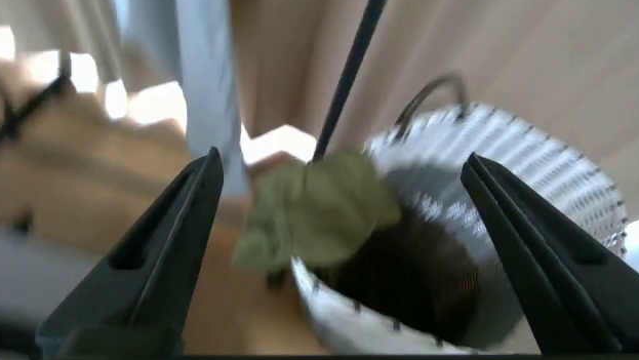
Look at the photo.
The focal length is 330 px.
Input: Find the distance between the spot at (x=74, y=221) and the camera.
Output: About 726 millimetres.
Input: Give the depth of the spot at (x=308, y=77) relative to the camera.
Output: About 766 millimetres.
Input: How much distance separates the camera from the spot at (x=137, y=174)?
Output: About 810 millimetres.
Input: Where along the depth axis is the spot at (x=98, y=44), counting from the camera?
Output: About 782 millimetres.
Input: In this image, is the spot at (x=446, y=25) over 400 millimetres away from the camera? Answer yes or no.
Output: Yes.
